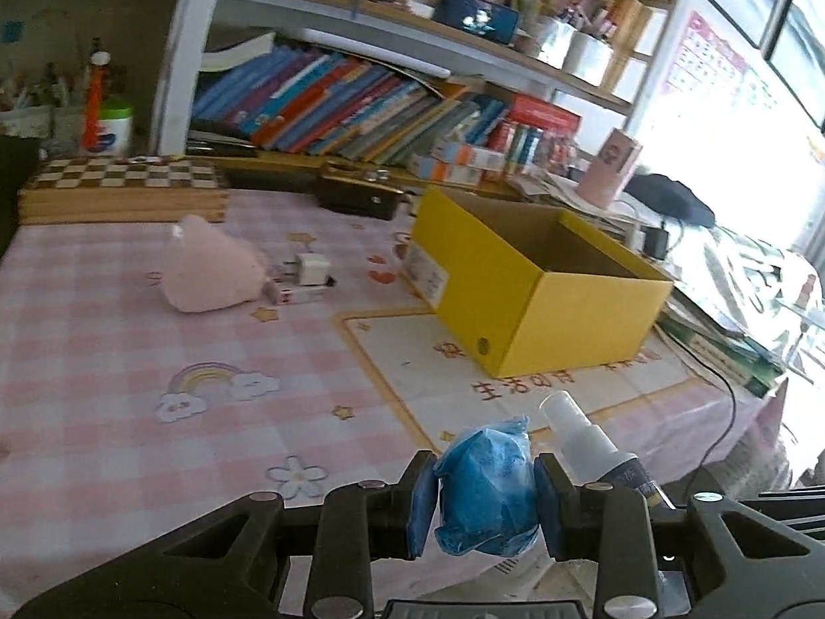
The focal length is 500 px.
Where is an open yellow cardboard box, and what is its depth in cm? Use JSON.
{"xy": [541, 283], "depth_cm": 42.9}
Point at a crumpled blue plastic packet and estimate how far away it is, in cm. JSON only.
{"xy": [488, 497], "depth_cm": 12.6}
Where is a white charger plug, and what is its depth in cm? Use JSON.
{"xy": [311, 270], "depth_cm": 46.6}
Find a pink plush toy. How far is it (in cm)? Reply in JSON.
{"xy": [211, 270], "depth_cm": 37.9}
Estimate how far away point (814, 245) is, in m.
3.216
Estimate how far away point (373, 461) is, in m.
0.337
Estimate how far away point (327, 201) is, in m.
0.707
